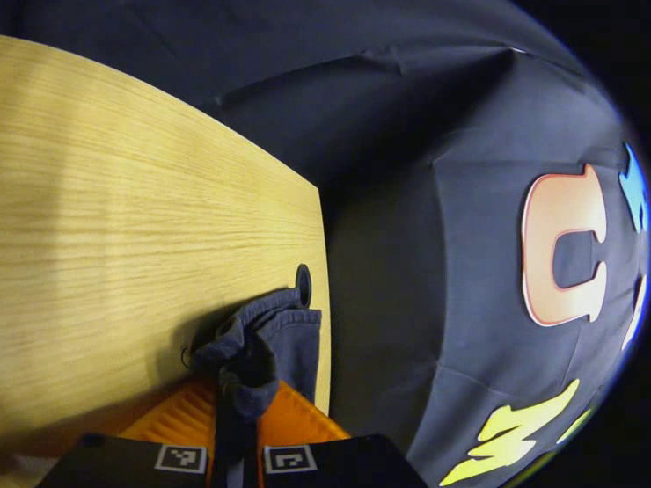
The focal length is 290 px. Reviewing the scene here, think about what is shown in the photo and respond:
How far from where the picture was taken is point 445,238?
38.6 cm

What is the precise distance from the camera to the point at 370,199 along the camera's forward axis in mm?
423

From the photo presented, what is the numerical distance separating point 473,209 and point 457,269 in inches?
3.97

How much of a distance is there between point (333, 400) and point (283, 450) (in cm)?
46.0

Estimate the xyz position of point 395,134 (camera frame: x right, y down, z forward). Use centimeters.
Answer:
(12.3, -19.6, 41.6)

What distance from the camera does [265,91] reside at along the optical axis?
0.416 meters

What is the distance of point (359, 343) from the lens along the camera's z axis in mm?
428

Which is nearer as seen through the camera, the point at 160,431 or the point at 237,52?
the point at 160,431

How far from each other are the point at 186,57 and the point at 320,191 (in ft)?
1.124

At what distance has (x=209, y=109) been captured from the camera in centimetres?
43.2

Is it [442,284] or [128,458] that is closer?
[128,458]

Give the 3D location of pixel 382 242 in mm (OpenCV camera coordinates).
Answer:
(86, -3, 417)

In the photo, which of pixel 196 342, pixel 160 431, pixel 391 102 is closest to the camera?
pixel 160 431

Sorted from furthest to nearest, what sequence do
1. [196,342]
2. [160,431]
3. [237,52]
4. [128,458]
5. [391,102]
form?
[391,102] > [237,52] > [196,342] > [160,431] > [128,458]

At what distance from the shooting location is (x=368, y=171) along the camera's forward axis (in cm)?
42.6

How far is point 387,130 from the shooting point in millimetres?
422

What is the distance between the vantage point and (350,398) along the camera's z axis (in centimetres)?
43.3

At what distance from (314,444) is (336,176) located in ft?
1.384

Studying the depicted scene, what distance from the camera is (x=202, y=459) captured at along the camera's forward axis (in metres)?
0.049

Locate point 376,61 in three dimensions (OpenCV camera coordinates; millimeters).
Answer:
(114, -342, 379)

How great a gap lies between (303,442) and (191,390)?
60 millimetres

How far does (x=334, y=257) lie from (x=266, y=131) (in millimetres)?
273

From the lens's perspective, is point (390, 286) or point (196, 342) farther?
point (390, 286)
